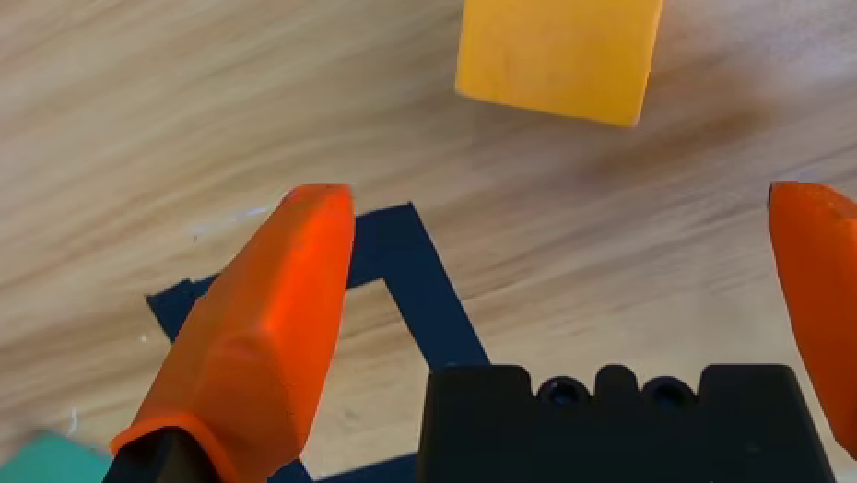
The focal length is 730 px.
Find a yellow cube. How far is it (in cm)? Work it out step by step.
Location: (563, 4)
Endpoints: (465, 2), (656, 33)
Span in pixels = √((656 - 465)² + (33 - 2)²) = 193 px
True span ≈ 4.0 cm
Depth = focal length · true span / span in pixels = 730 · 4.0 / 193 = 15.1 cm
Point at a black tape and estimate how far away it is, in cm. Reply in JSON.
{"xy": [395, 253], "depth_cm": 21.7}
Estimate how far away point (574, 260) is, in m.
0.209
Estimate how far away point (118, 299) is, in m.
0.239
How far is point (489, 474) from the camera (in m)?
0.070
